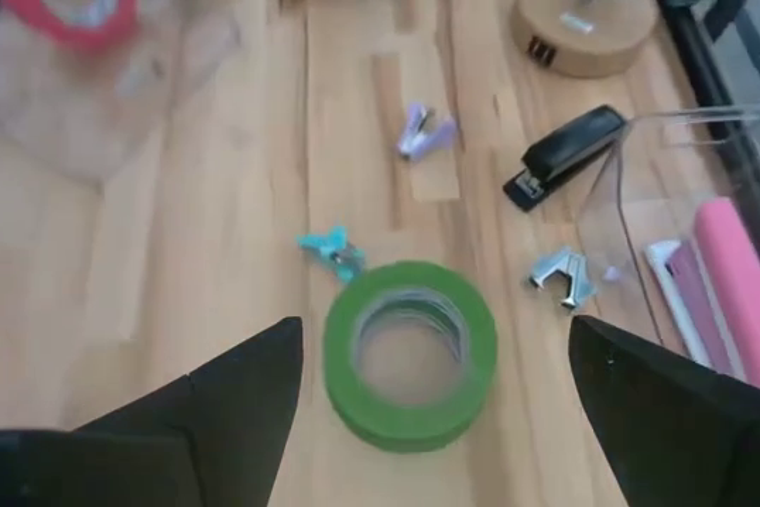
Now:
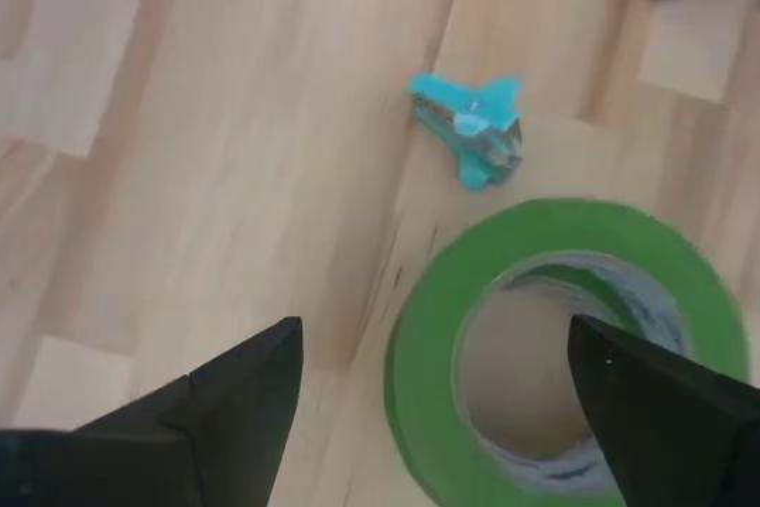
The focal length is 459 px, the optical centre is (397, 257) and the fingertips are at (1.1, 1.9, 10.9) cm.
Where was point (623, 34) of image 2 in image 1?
[399, 183]
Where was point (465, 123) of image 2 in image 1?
[325, 251]
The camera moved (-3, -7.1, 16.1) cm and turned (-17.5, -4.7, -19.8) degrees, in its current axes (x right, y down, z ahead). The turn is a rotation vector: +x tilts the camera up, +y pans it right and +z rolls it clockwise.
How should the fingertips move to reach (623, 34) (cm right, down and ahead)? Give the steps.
In image 1: (399, 183)
Lens distortion: small
Corrected for the turn = (399, 183) rotated by (17.5, 4.7, 19.8) degrees = (492, 41)
Shift in x = 492 - 623 = -131 px
Pixels from centre = 492 - 397 = 95 px
Depth = (focal length * move right - pixels from centre * move ahead) / shift = (459 * (-3) - 95 * 16.1) / (-131) = (-1377 - 1529.5) / (-131) = -2906.5 / (-131) = 22.2 cm
Right of the camera: about 11.1 cm
Down from the camera: about -10.9 cm
Offset = (right, down, depth) - fingertips = (11.1, -10.9, 22.2) - (1.1, 1.9, 10.9) = (10.0, -12.8, 11.3) cm
Between the fingers? no
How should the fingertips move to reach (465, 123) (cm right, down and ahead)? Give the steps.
In image 1: (325, 251)
Lens distortion: small
Corrected for the turn = (325, 251) rotated by (17.5, 4.7, 19.8) degrees = (391, 90)
Shift in x = 391 - 465 = -74 px
Pixels from centre = 391 - 397 = -6 px
Depth = (focal length * move right - pixels from centre * move ahead) / shift = (459 * (-3) - (-6) * 16.1) / (-74) = (-1377 - (-96.6)) / (-74) = -1280.4 / (-74) = 17.3 cm
Right of the camera = (x - centre x) * depth / focal length = (465 - 397) * 17.3 / 459 = 2.6 cm
Down from the camera = (y - centre y) * depth / focal length = (123 - 257) * 17.3 / 459 = -5.1 cm
Offset = (right, down, depth) - fingertips = (2.6, -5.1, 17.3) - (1.1, 1.9, 10.9) = (1.5, -7.0, 6.4) cm
Between the fingers? no
